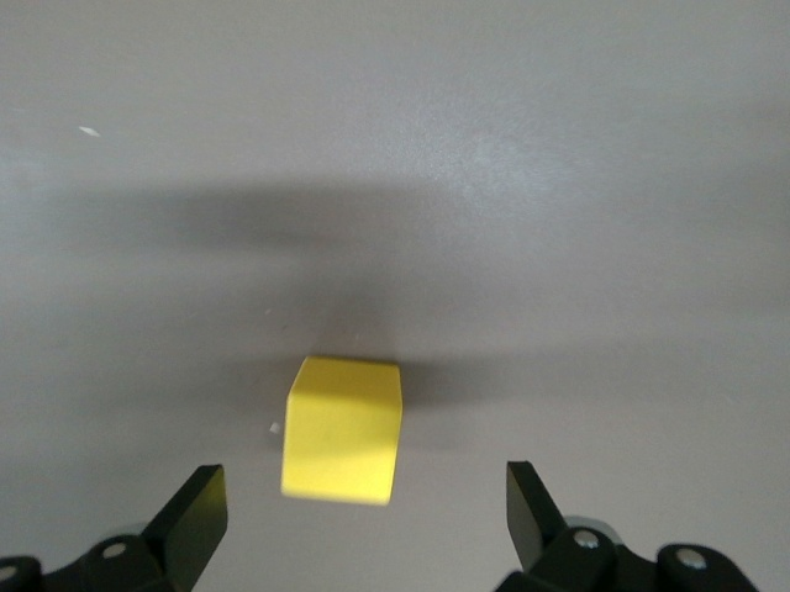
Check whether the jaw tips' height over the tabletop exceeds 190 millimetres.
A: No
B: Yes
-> A
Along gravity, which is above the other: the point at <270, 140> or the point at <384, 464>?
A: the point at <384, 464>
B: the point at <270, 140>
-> A
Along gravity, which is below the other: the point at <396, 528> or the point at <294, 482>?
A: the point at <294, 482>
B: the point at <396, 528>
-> B
